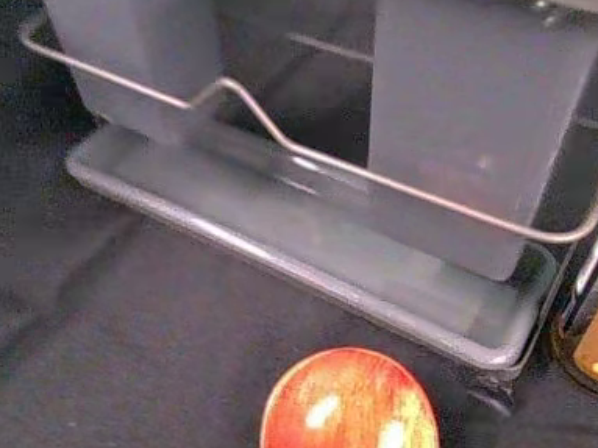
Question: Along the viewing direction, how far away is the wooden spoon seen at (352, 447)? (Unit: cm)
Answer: 20.3 centimetres

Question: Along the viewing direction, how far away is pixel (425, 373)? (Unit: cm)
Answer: 24.1 centimetres

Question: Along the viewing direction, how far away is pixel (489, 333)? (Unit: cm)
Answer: 23.6 centimetres

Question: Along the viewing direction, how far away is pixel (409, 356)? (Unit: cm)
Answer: 24.6 centimetres

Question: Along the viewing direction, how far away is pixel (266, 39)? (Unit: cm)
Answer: 41.9 centimetres

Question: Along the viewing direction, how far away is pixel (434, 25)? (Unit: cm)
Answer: 16.9 centimetres

